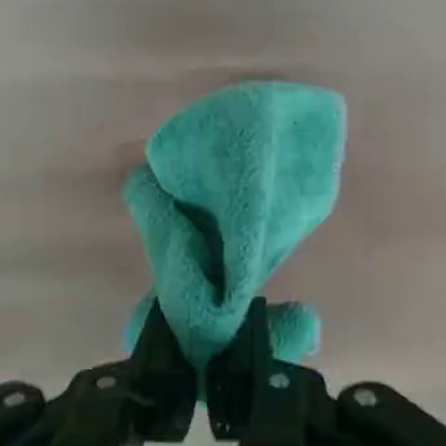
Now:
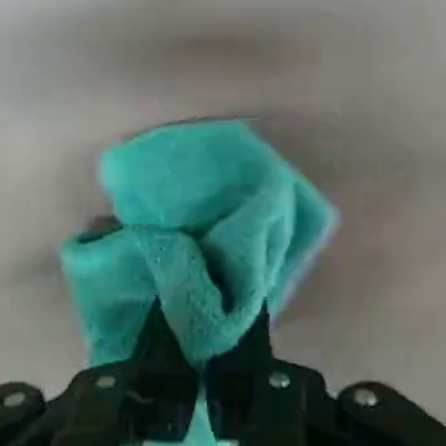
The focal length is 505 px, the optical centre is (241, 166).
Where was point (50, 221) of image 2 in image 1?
[16, 124]
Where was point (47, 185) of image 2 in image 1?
[20, 100]
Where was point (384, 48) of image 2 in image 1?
[247, 62]
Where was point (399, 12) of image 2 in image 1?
[259, 43]
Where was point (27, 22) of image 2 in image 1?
out of view
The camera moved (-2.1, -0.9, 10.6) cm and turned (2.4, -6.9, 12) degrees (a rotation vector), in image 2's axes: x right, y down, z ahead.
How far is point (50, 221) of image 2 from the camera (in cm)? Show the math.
In image 1: (16, 124)
Lens distortion: small
Corrected for the turn = (16, 124) rotated by (-2.4, 6.9, -12) degrees = (84, 186)
Disparity in y = 186 - 221 = -35 px
Pixels from centre = 186 - 166 = 20 px
Depth = (focal length * move down - pixels from centre * move ahead) / disparity = (505 * (-0.9) - 20 * 10.6) / (-35) = (-454.5 - 212) / (-35) = -666.5 / (-35) = 19.0 cm
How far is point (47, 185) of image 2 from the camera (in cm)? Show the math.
In image 1: (20, 100)
Lens distortion: small
Corrected for the turn = (20, 100) rotated by (-2.4, 6.9, -12) degrees = (83, 163)
Disparity in x = 83 - 47 = 36 px
Pixels from centre = 83 - 241 = -158 px
Depth = (focal length * move right - pixels from centre * move ahead) / disparity = (505 * (-2.1) - (-158) * 10.6) / 36 = (-1060.5 - (-1674.8)) / 36 = 614.3 / 36 = 17.1 cm
